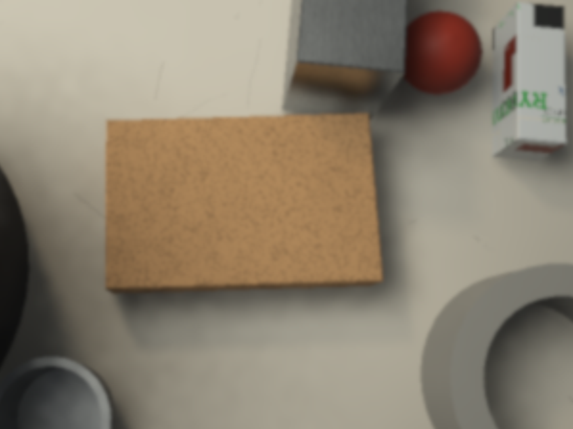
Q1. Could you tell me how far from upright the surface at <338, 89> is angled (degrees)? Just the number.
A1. 0

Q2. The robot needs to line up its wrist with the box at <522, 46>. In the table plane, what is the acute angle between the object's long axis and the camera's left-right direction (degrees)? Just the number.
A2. 85

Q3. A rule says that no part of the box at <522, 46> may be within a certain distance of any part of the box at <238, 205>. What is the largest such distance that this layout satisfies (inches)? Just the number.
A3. 2.7

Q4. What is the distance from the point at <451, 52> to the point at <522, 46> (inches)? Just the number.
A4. 1.5

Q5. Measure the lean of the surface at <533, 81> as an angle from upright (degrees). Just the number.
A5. 90

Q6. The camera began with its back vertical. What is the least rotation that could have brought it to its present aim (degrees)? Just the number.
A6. 79

